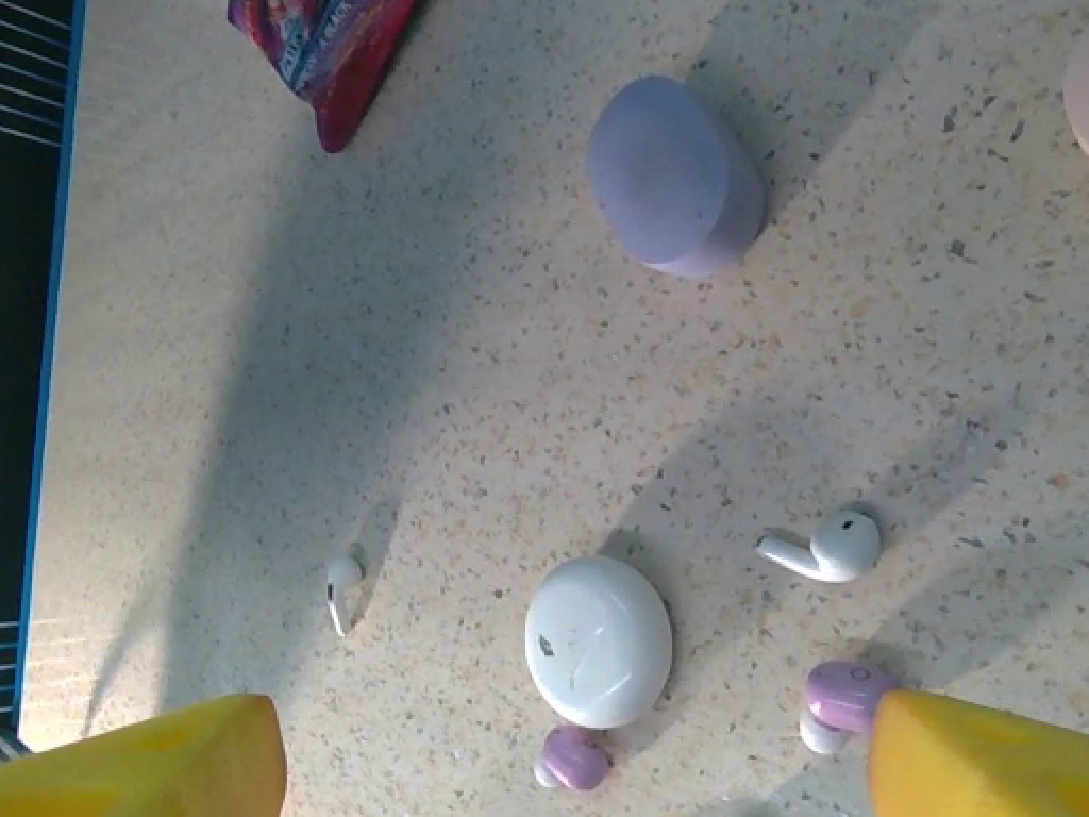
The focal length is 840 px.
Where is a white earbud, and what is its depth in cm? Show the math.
Position in the image: (822, 547)
Edges: (782, 565), (879, 534)
Span in pixels = √((879 − 782)² + (565 − 534)²) = 102 px
Physical span ≈ 2.6 cm
Distance = focal length × physical span ÷ span in pixels = 840 × 2.6 ÷ 102 = 21.4 cm
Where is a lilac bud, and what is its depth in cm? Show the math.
Position in the image: (575, 756)
Edges: (539, 758), (609, 758)
Span in pixels = 609 − 539 = 70 px
Physical span ≈ 2.2 cm
Distance = focal length × physical span ÷ span in pixels = 840 × 2.2 ÷ 70 = 26.4 cm
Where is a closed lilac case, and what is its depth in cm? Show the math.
Position in the image: (673, 175)
Edges: (612, 234), (728, 130)
Span in pixels = √((728 − 612)² + (234 − 130)²) = 156 px
Physical span ≈ 4.1 cm
Distance = focal length × physical span ÷ span in pixels = 840 × 4.1 ÷ 156 = 22.1 cm
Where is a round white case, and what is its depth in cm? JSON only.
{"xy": [598, 639], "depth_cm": 23.3}
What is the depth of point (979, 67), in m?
0.195
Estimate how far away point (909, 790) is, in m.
0.084
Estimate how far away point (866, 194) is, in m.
0.212
